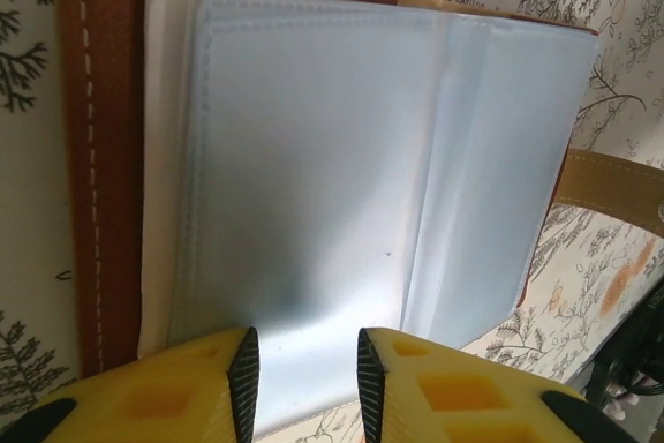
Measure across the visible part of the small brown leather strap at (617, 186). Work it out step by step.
Actual span ≈ 2.1 cm
Opposite edges: (609, 215), (626, 159)
Span in pixels = sqrt((626 - 609)^2 + (215 - 159)^2) = 59 px
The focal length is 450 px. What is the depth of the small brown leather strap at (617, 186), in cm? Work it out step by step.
Distance = focal length * actual span / span in pixels = 450 * 2.1 / 59 = 16.0 cm
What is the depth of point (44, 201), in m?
0.065
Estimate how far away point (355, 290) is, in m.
0.109
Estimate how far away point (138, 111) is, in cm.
6.7
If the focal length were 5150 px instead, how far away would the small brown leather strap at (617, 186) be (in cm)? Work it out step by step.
Distance = focal length * actual span / span in pixels = 5150 * 2.1 / 59 = 183.3 cm
